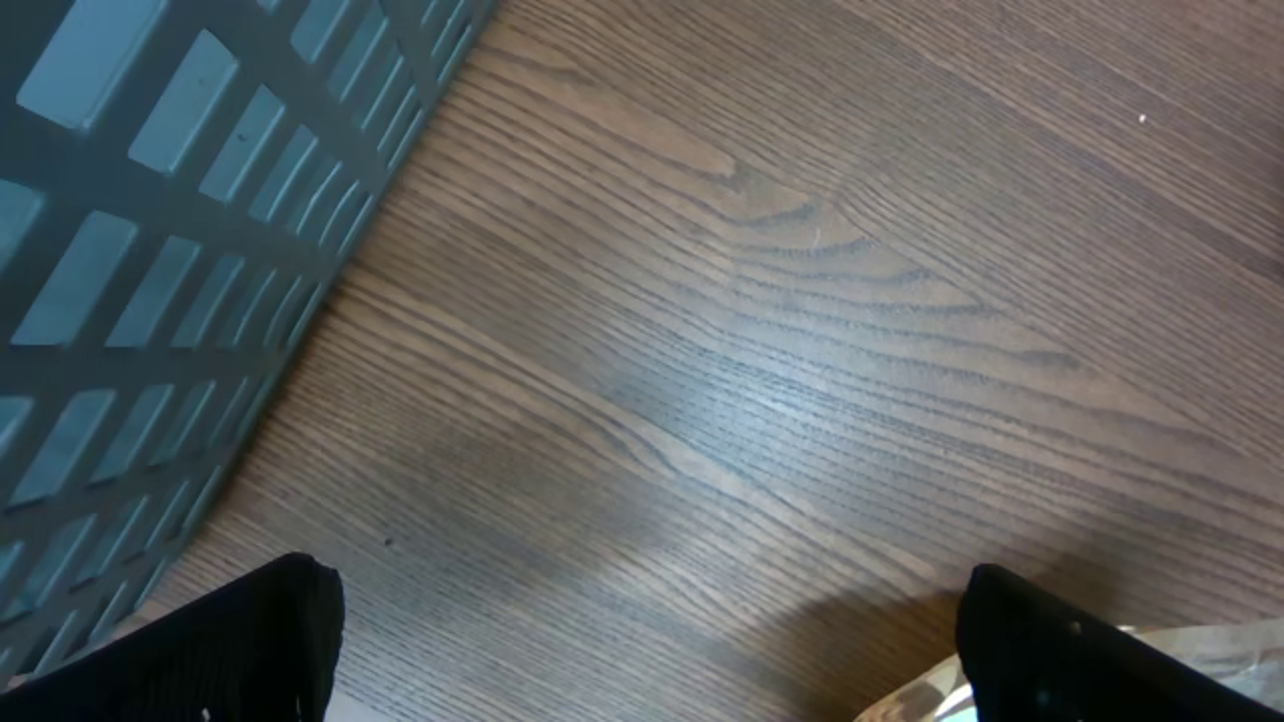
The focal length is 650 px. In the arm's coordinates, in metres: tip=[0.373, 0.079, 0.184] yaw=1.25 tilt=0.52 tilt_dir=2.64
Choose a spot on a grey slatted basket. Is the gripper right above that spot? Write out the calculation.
Grey slatted basket: pixel (127, 113)
Where the gripper would land: (597, 462)
Offset right in the image ≈ -0.086 m
Offset up in the image ≈ 0.076 m
Image right, in the arm's axes = (cos(yaw), sin(yaw)) = (cos(1.25), sin(1.25)) = (0.315, 0.949)
Image up, in the arm's axes = (-sin(yaw), cos(yaw)) = (-0.949, 0.315)
Move = offset right × image right + offset up × image up = -0.086 × (0.315, 0.949) + 0.076 × (-0.949, 0.315) = (-0.099, -0.058) m
Goal = tip + move = (0.373, 0.079) + (-0.099, -0.058) = (0.274, 0.021) m
Length of the move = √((-0.099)² + (-0.058)²) = 0.115 m
Lined up (within 0.02 m)? 0.115 ≥ 0.02, so no
